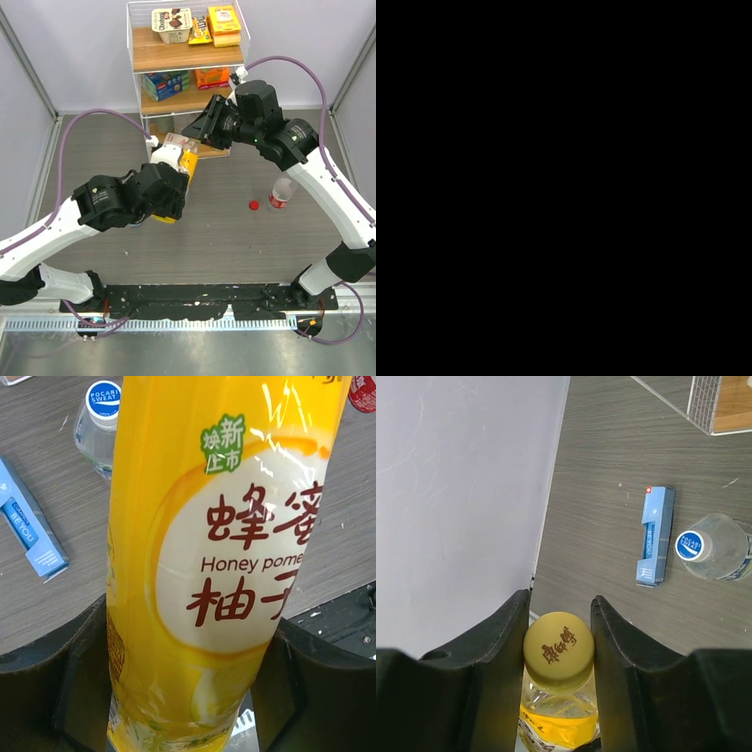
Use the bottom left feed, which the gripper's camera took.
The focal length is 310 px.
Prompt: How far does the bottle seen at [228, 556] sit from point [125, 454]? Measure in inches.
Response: 1.2 inches

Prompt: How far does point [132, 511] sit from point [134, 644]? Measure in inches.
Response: 1.4 inches

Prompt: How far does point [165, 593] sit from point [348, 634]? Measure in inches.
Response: 18.5 inches

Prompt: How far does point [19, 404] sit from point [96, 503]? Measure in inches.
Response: 6.5 inches

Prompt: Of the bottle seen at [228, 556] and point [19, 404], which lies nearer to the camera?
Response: The bottle seen at [228, 556]

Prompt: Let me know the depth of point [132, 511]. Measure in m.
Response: 0.069 metres

